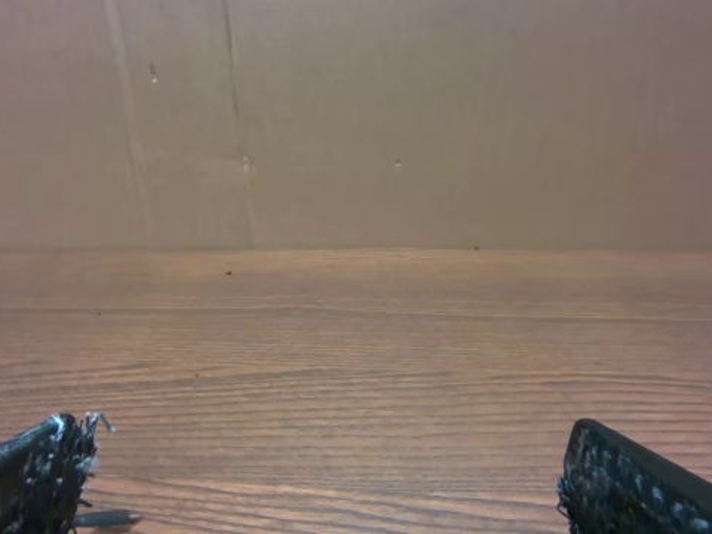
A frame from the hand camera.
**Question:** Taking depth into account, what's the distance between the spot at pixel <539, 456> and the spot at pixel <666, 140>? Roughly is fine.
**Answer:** Roughly 433mm.

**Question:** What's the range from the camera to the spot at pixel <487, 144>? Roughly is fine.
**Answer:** About 578mm from the camera.

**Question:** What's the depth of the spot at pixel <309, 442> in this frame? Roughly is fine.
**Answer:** About 336mm.

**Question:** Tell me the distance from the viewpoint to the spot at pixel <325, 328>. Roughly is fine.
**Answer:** Maybe 466mm.

